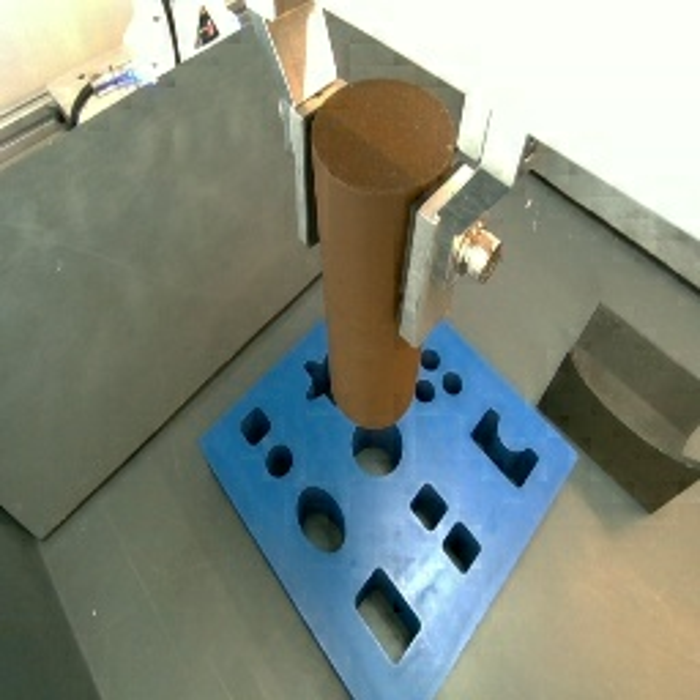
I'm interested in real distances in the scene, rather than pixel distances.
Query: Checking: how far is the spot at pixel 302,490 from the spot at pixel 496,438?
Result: 16.9 centimeters
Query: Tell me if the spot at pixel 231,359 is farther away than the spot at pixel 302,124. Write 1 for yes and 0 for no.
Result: 1
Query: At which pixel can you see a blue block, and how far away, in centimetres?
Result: 302,507, 35.8 centimeters
